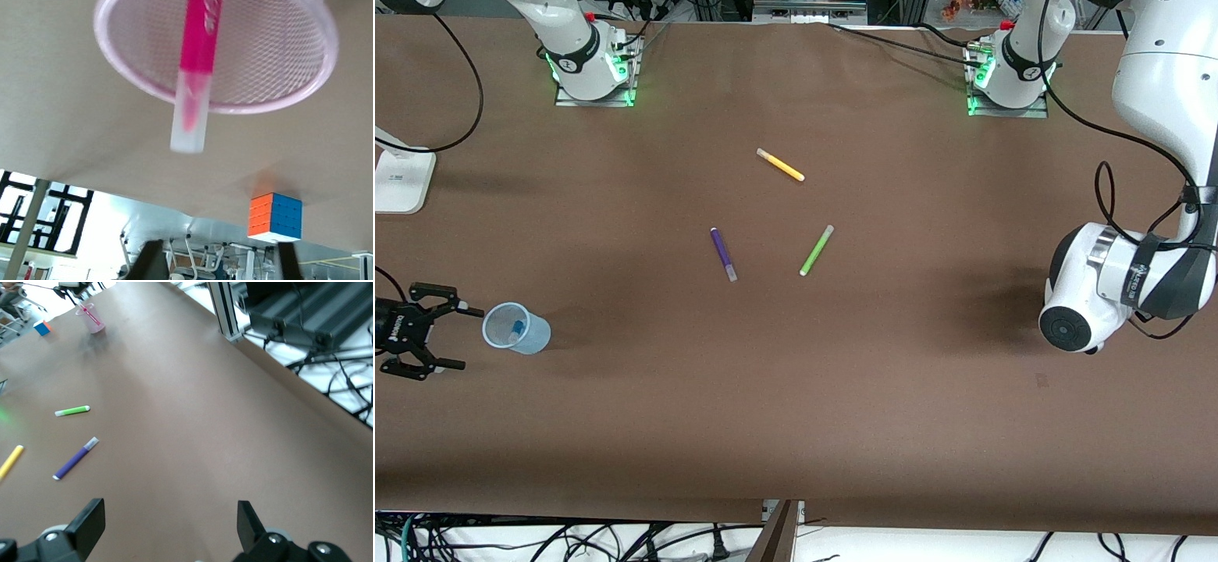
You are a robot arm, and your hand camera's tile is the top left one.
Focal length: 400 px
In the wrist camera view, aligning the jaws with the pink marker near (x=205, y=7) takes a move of 0 in to the left and 4 in up.
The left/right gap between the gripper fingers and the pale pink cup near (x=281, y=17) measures 1 in to the right.
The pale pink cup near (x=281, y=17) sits 7 in from the camera.
